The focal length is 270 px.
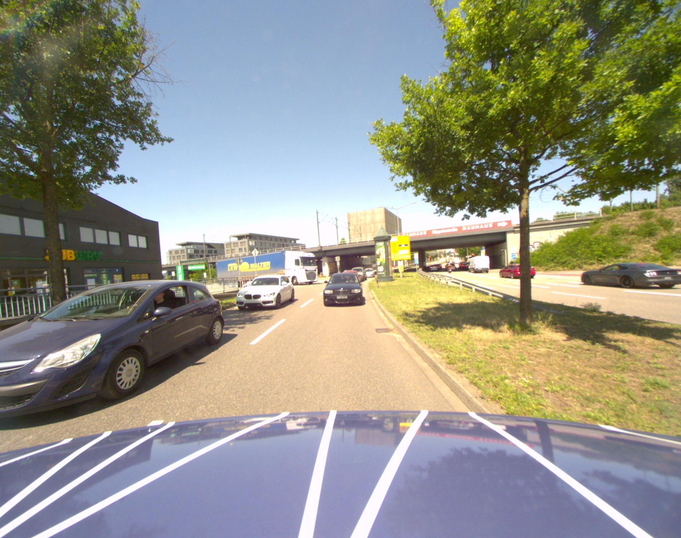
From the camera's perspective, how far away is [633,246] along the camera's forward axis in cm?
3037

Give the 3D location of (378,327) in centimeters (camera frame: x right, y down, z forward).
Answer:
(108, 170, 783)

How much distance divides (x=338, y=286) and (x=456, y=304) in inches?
197

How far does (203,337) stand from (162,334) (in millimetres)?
1280

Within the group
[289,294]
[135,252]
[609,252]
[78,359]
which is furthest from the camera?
[609,252]

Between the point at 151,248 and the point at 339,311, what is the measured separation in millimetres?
22894

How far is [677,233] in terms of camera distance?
3048 cm

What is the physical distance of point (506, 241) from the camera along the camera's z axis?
4864 centimetres

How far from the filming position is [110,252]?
2010 centimetres

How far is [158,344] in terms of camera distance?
3990mm

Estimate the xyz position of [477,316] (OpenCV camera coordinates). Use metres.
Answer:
(4.19, 1.46, 8.37)

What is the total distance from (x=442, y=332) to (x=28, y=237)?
71.5 feet

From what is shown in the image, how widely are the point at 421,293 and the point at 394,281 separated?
1091 centimetres

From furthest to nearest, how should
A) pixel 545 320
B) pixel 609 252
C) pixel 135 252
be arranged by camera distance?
pixel 609 252, pixel 135 252, pixel 545 320

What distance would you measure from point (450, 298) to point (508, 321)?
5319mm

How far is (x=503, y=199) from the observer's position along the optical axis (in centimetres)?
702

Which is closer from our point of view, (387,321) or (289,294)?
(387,321)

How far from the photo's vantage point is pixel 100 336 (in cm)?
329

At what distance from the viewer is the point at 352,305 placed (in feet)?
41.4

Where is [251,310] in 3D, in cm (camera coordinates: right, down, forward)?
(-394, 185, 1176)

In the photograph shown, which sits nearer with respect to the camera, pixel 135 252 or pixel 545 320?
pixel 545 320

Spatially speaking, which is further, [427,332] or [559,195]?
[427,332]

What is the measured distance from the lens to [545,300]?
11.9m
